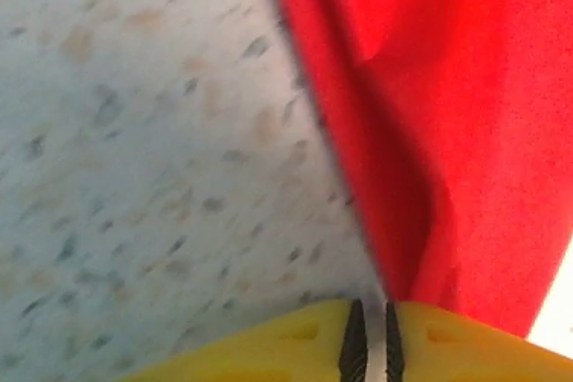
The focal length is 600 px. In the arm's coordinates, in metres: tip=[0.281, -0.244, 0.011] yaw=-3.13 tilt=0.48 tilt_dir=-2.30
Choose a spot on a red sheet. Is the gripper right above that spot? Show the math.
Red sheet: at (474, 81)
Spot straight below the gripper: (368, 326)
Error right in the image ≈ 0.016 m
Error up in the image ≈ 0.039 m
Image right, in the arm's axes = (cos(yaw), sin(yaw)) = (cos(-3.13), sin(-3.13)) = (-1.000, -0.012)
Image up, in the arm's axes = (-sin(yaw), cos(yaw)) = (0.012, -1.000)
Move = error right × image right + error up × image up = 0.016 × (-1.000, -0.012) + 0.039 × (0.012, -1.000) = (-0.016, -0.039) m
Target = tip + move = (0.281, -0.244) + (-0.016, -0.039) = (0.265, -0.283) m
Distance to move = √((-0.016)² + (-0.039)²) = 0.042 m
Lined up (within 0.02 m)? 0.042 ≥ 0.02, so no
